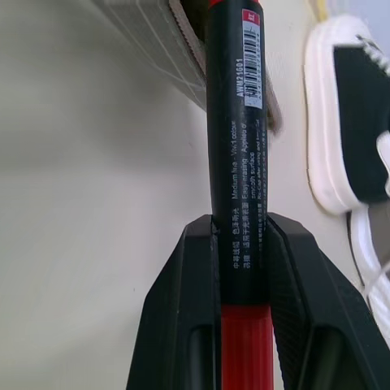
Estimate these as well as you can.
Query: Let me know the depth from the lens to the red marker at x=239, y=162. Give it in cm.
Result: Around 8.7 cm.
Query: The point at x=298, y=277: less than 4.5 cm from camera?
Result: no
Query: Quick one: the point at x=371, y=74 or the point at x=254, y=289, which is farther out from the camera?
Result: The point at x=371, y=74, it's more distant.
